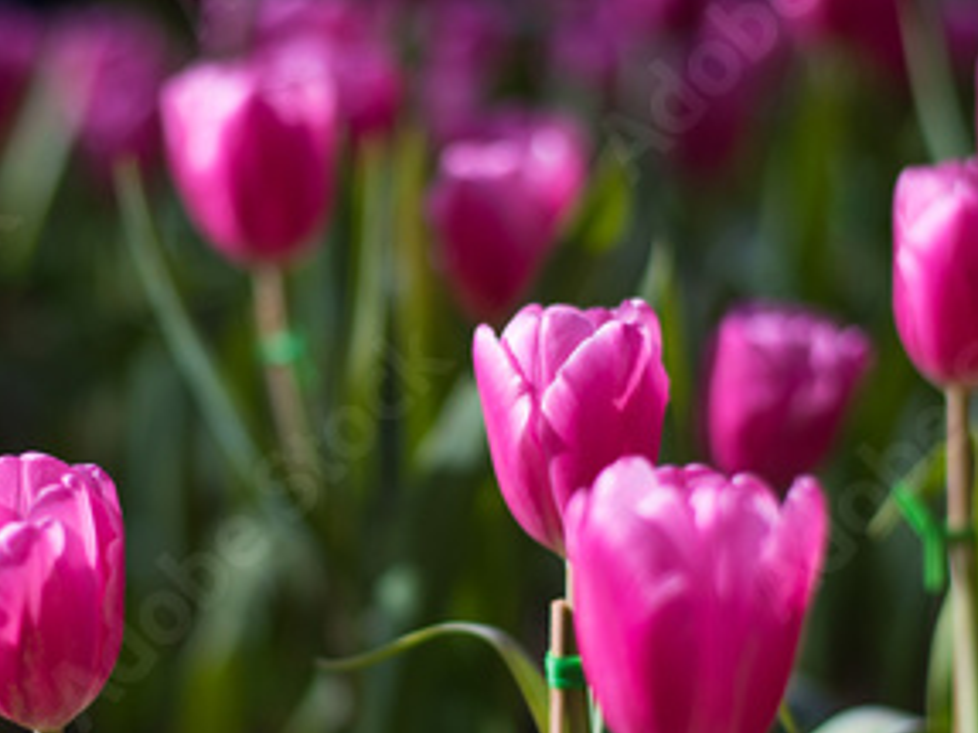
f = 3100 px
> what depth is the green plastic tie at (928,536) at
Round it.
about 69 centimetres
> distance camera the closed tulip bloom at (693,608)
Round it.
about 54 centimetres
